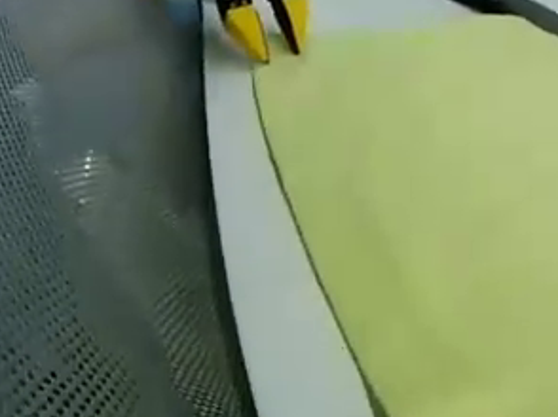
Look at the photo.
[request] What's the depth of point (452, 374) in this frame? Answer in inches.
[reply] about 4.9in
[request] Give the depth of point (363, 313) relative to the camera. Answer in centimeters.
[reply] about 14.8cm
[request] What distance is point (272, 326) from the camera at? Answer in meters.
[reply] about 0.151m
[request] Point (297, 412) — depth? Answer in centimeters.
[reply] about 12.7cm
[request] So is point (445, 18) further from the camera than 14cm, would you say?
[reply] yes
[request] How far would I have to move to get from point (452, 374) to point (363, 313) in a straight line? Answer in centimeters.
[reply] about 4.1cm
